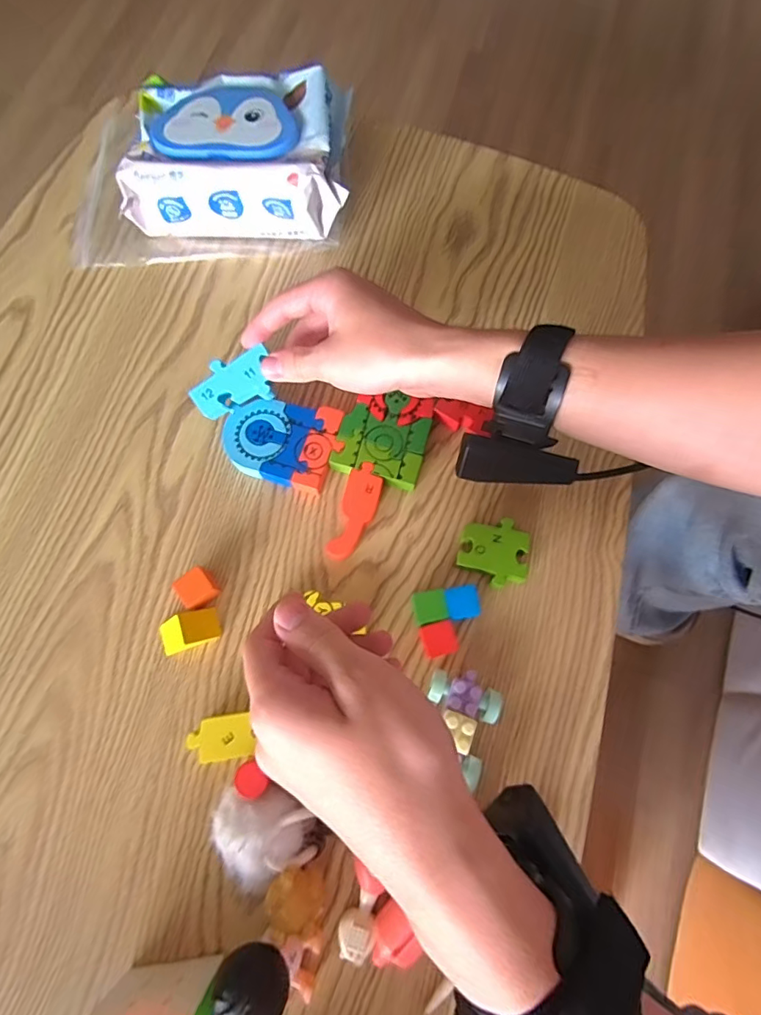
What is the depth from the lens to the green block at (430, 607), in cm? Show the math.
Opposite edges: (426, 590), (432, 623)
Real size parallel to the image plane ≈ 2.2 cm
Apparent size = √((432 − 426)² + (623 − 590)²) = 34 px
Focal length ≈ 510 px
Depth = focal length × real size ÷ apparent size = 510 × 2.2 ÷ 34 = 33.0 cm
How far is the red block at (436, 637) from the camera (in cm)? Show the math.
Opposite edges: (421, 644), (457, 635)
Real size parallel to the image plane ≈ 2.4 cm
Apparent size = √((457 − 421)² + (644 − 635)²) = 37 px
Depth = focal length × real size ÷ apparent size = 510 × 2.4 ÷ 37 = 33.1 cm
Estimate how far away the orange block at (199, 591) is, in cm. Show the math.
Opposite edges: (178, 600), (214, 578)
Real size parallel to the image plane ≈ 2.8 cm
Apparent size = √((214 − 178)² + (600 − 578)²) = 42 px
Depth = focal length × real size ÷ apparent size = 510 × 2.8 ÷ 42 = 34.0 cm
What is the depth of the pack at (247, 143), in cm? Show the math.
Opposite edges: (120, 159), (342, 158)
Real size parallel to the image plane ≈ 18.3 cm
Apparent size = √((342 − 120)² + (159 − 158)²) = 222 px
Depth = focal length × real size ÷ apparent size = 510 × 18.3 ÷ 222 = 42.0 cm
